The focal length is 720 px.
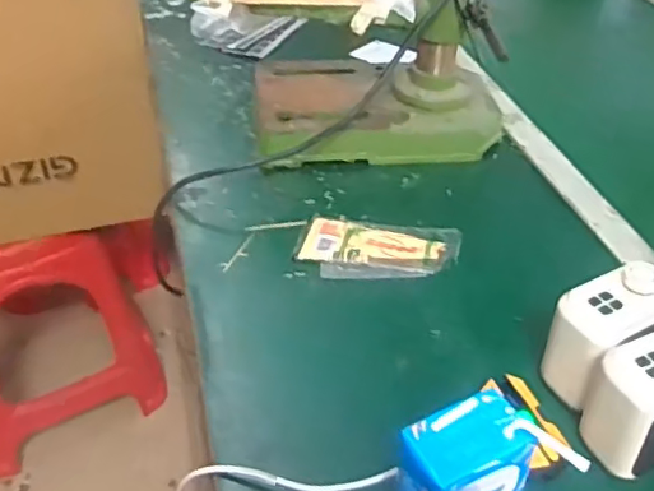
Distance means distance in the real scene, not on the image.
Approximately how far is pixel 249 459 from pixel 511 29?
1.571 m

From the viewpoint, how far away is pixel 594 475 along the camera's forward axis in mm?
484

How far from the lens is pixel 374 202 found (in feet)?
2.464

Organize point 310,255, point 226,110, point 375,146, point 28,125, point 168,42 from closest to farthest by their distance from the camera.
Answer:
point 310,255
point 375,146
point 226,110
point 168,42
point 28,125

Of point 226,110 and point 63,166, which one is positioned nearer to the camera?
point 226,110

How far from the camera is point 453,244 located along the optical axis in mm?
679

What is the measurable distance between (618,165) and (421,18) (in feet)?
3.502

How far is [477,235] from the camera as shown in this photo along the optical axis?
2.274 ft

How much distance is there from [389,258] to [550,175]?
0.249 metres

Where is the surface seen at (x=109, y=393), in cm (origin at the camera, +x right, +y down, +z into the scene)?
(-42.5, 29.0, 146.2)

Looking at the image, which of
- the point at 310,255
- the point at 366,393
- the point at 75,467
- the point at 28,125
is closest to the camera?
the point at 366,393

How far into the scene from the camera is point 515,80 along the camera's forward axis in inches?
73.41

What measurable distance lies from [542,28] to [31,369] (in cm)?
143.1

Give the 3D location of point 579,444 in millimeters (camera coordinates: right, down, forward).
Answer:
(178, 141, 497)

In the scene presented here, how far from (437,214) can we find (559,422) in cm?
28.2

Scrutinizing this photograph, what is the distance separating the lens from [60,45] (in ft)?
5.056

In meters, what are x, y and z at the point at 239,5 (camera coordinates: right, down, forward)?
(-0.084, -0.232, 0.708)

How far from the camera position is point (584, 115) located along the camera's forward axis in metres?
1.714

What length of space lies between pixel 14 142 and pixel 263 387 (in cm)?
123.3

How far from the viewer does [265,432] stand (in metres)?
0.535

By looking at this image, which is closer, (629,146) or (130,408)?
(130,408)

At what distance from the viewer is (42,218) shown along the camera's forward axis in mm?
1643

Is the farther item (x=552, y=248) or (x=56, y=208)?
(x=56, y=208)
